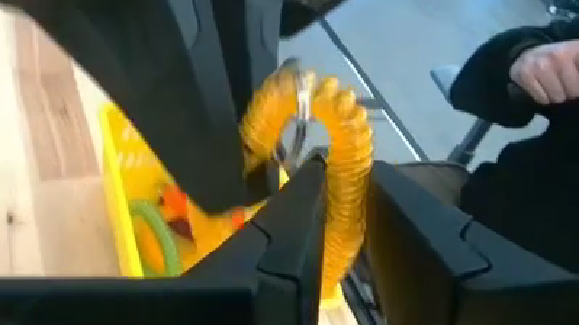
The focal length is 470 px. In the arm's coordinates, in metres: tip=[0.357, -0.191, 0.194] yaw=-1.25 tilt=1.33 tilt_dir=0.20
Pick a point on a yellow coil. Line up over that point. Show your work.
Yellow coil: at (338, 112)
Where the gripper would land: (348, 182)
Offset right in the image ~ -0.011 m
Offset up in the image ~ 0.003 m
Image right, in the arm's axes = (cos(yaw), sin(yaw)) = (cos(-1.25), sin(-1.25)) = (0.315, -0.949)
Image up, in the arm's axes = (-sin(yaw), cos(yaw)) = (0.949, 0.315)
Move = offset right * image right + offset up * image up = -0.011 * (0.315, -0.949) + 0.003 * (0.949, 0.315) = (-0.001, 0.011) m
Goal = tip + move = (0.357, -0.191) + (-0.001, 0.011) = (0.356, -0.180) m
Distance to move = sqrt((-0.001)**2 + 0.011**2) = 0.011 m
Already lined up (within 0.02 m)? 0.011 < 0.02, so yes
